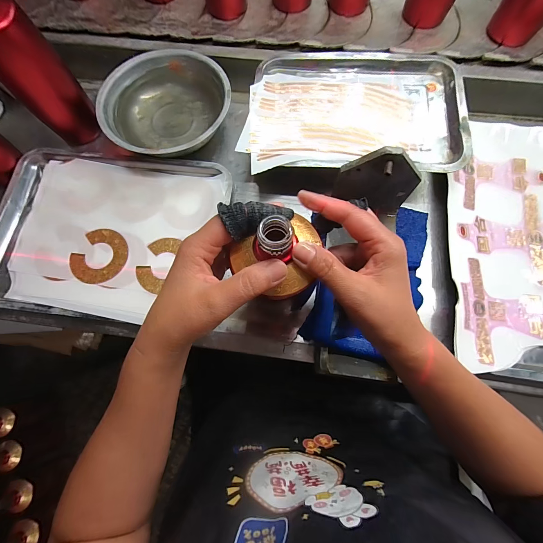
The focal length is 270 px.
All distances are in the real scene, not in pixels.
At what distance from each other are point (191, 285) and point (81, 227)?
327 mm

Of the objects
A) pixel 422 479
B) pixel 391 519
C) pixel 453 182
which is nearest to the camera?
pixel 391 519

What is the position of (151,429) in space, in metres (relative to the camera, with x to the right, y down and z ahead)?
(-0.104, 0.137, 0.235)

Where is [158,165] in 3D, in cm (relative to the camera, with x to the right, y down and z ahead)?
(-18.2, -17.1, 43.6)

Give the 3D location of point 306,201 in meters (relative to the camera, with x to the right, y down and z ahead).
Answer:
(0.029, -0.058, 0.225)

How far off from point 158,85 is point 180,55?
60 mm

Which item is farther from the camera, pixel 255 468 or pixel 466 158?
pixel 466 158

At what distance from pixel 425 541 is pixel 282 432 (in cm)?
18.6

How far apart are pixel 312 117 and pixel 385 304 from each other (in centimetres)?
33.4

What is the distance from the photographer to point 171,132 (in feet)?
1.50

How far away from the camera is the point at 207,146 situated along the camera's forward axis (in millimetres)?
453

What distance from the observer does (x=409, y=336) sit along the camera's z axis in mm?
205

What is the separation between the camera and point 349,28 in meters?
0.49

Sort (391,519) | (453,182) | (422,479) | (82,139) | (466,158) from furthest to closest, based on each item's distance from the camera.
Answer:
1. (82,139)
2. (453,182)
3. (466,158)
4. (422,479)
5. (391,519)

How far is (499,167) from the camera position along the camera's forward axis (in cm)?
41.8

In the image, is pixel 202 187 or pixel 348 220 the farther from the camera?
pixel 202 187

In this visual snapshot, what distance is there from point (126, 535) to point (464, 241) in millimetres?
509

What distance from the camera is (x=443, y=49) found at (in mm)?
462

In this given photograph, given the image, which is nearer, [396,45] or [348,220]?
[348,220]

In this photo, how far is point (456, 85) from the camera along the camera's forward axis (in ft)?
1.32

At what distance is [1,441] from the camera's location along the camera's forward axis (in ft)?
2.55

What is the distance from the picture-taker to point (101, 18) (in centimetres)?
50.8

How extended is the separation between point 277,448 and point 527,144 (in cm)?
58.0
